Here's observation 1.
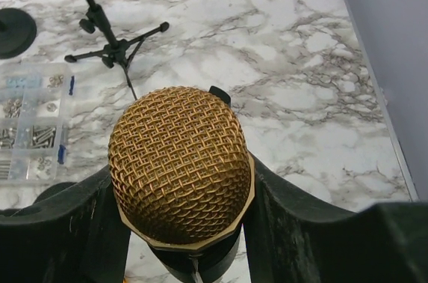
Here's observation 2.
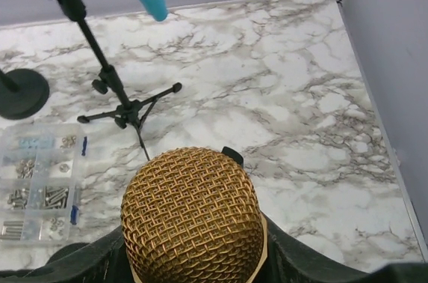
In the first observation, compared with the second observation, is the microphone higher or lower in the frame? higher
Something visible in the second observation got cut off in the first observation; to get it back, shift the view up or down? up
